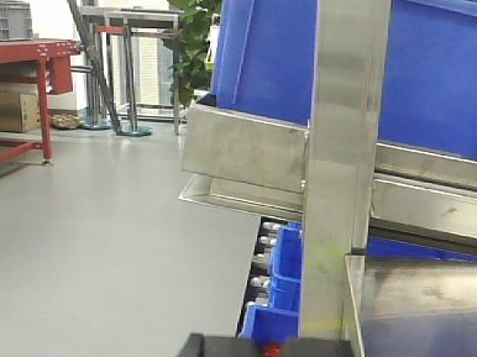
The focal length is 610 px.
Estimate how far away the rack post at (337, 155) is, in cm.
56.5
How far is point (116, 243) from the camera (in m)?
2.494
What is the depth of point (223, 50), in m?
0.690
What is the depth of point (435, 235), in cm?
60.7
